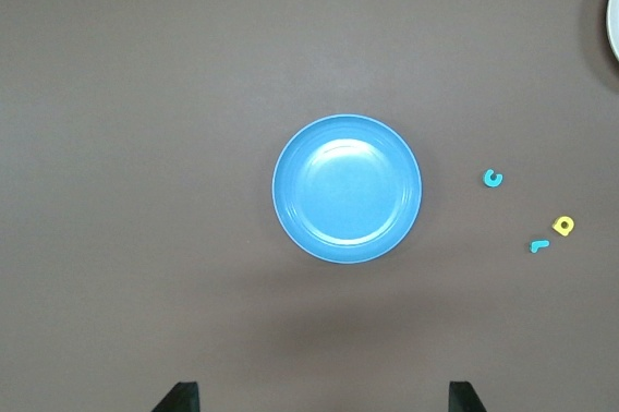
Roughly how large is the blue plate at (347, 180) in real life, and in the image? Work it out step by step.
Physical size ≈ 19.7 cm
Edges: (347, 114), (347, 263)
Size in pixels = 263 - 114 = 149 px
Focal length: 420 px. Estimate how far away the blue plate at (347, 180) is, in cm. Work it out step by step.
Depth = focal length · physical size / size in pixels = 420 · 19.7 / 149 = 55.5 cm
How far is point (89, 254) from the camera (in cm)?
59.1
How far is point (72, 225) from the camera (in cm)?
58.4
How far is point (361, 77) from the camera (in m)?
0.560
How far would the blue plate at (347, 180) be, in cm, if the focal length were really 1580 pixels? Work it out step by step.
Depth = focal length · physical size / size in pixels = 1580 · 19.7 / 149 = 208.9 cm
